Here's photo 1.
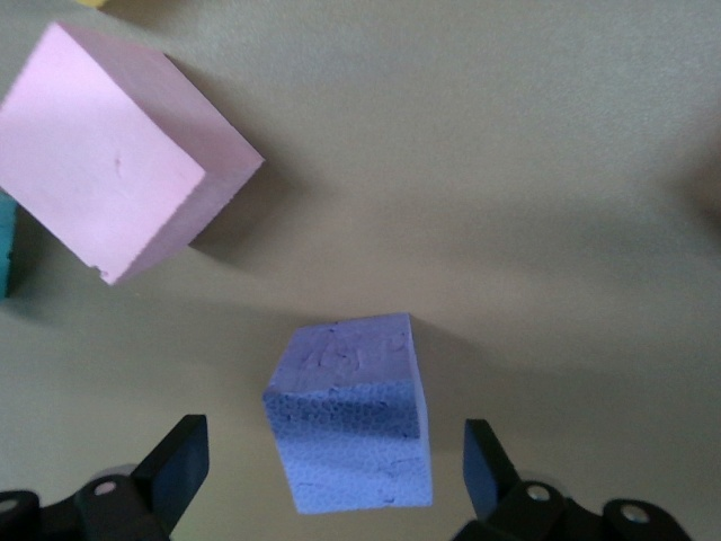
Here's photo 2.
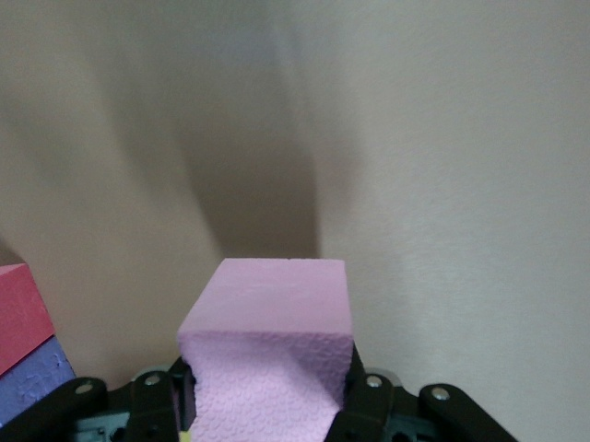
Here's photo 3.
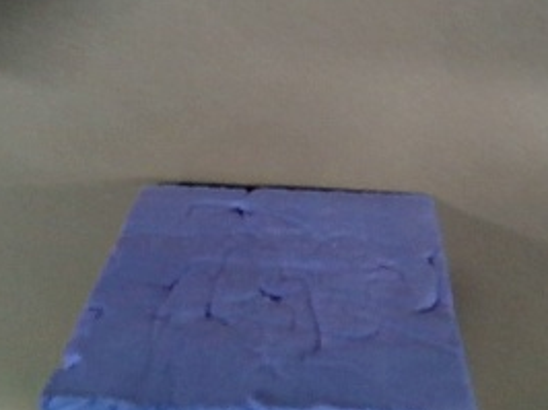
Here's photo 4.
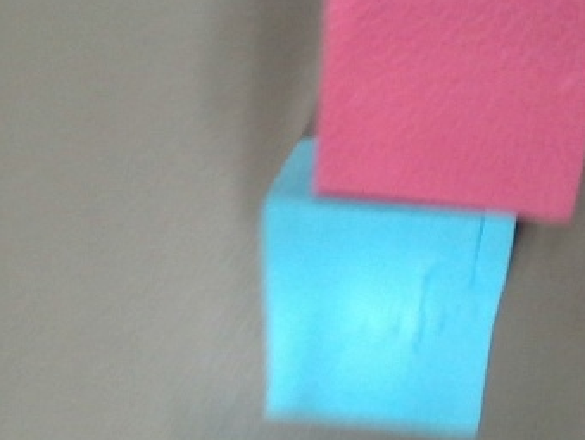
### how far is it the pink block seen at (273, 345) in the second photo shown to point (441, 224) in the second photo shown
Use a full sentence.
From the pink block seen at (273, 345) in the second photo shown to point (441, 224) in the second photo shown it is 14.1 cm.

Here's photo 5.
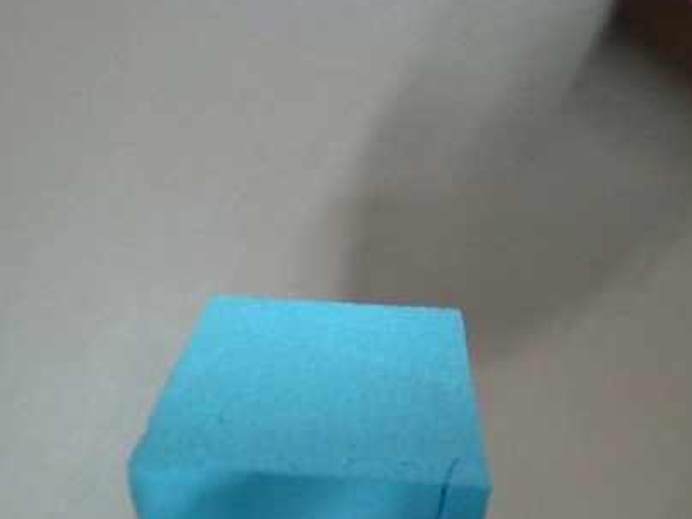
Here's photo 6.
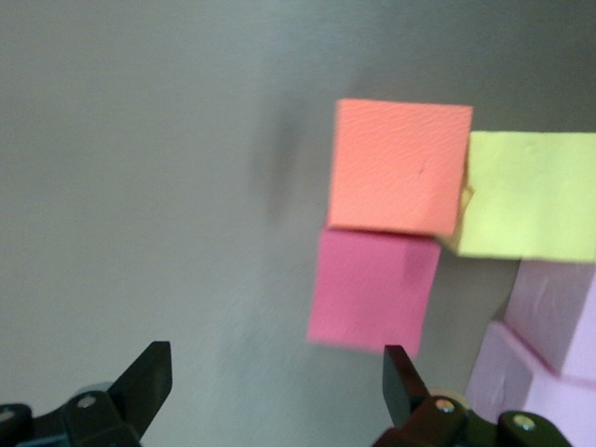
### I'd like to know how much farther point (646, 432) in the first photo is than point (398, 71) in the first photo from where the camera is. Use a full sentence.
The depth offset of point (646, 432) in the first photo relative to point (398, 71) in the first photo is 4.4 cm.

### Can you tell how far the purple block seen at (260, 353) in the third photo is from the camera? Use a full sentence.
From the lens, the purple block seen at (260, 353) in the third photo is about 12.2 cm away.

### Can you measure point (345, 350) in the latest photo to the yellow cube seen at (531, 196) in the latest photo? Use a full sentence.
As the crow flies, point (345, 350) in the latest photo to the yellow cube seen at (531, 196) in the latest photo is 15.5 cm.

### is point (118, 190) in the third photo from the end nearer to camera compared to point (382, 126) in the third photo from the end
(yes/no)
no

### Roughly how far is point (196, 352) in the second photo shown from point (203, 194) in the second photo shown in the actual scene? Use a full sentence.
The distance separating point (196, 352) in the second photo shown and point (203, 194) in the second photo shown is roughly 12.8 cm.

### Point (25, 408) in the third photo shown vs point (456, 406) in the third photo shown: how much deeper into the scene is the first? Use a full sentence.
The distance from the camera to point (25, 408) in the third photo shown exceeds that to point (456, 406) in the third photo shown by 9.6 cm.

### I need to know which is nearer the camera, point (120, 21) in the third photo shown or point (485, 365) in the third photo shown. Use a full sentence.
Between point (485, 365) in the third photo shown and point (120, 21) in the third photo shown, the nearer to the camera turns out to be point (120, 21) in the third photo shown.

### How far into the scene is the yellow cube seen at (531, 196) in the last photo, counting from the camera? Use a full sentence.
The yellow cube seen at (531, 196) in the last photo is at a depth of 16.4 cm.

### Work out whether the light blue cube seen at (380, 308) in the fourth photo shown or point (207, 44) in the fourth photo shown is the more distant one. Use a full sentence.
Of the two, the light blue cube seen at (380, 308) in the fourth photo shown and point (207, 44) in the fourth photo shown, the farther is point (207, 44) in the fourth photo shown.

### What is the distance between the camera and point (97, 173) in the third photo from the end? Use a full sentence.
The camera is separated from point (97, 173) in the third photo from the end by 22.6 cm.

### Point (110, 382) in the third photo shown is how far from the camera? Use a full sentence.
The depth of point (110, 382) in the third photo shown is 11.7 cm.

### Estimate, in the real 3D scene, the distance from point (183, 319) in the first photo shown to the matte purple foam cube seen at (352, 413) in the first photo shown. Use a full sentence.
The segment joining point (183, 319) in the first photo shown and the matte purple foam cube seen at (352, 413) in the first photo shown has a length of 11.7 cm.

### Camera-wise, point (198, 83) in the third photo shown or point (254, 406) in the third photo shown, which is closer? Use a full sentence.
Comparing point (198, 83) in the third photo shown with point (254, 406) in the third photo shown, the nearer to the camera is point (254, 406) in the third photo shown.

